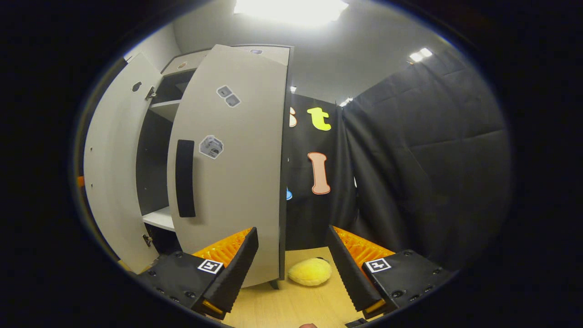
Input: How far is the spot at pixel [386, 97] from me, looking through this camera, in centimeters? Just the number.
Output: 70.9
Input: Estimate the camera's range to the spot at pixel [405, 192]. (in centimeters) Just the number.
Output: 60.8
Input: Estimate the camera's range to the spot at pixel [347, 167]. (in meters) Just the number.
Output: 1.074
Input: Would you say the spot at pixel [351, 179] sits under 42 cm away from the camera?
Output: No
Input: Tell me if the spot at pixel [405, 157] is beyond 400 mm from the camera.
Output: Yes
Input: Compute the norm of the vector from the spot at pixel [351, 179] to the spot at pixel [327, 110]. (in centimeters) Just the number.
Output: 73.4
